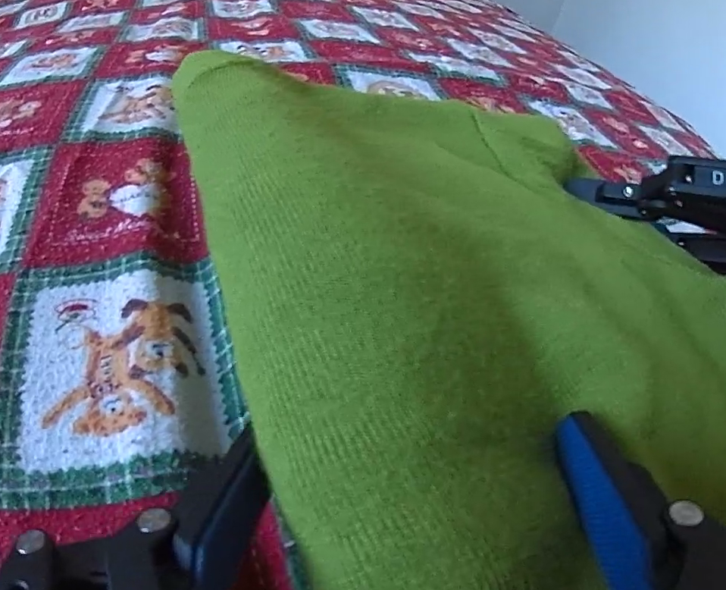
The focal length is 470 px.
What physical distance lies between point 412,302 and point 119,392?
9.4cm

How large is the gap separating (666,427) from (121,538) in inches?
5.31

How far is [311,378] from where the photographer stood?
101 mm

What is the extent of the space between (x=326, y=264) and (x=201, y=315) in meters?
0.069

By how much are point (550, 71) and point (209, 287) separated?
57.9 cm

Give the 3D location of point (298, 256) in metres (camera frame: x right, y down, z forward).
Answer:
(-0.017, -0.010, 0.119)

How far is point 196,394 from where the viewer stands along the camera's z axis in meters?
0.138

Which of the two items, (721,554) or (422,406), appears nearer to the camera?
(721,554)

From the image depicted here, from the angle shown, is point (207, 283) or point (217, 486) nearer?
point (217, 486)

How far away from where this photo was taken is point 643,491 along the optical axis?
0.074 m

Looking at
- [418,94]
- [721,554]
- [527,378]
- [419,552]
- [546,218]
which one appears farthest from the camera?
[418,94]

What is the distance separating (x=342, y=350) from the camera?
0.104 metres

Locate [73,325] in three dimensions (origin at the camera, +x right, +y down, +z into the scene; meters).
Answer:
(-0.103, 0.010, 0.141)

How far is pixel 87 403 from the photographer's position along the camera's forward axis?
0.405 feet

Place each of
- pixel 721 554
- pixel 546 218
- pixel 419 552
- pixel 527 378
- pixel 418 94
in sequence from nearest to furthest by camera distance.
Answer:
pixel 721 554 < pixel 419 552 < pixel 527 378 < pixel 546 218 < pixel 418 94

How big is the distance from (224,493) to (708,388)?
147 mm

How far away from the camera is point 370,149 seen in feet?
0.557

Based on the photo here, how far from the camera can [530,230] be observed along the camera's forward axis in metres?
0.157

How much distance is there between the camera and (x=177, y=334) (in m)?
0.150

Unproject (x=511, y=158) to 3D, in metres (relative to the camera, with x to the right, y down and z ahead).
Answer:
(0.069, -0.064, 0.204)

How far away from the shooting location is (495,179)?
17.9cm

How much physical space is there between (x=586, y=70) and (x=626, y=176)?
0.429m

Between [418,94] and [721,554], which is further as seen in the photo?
[418,94]
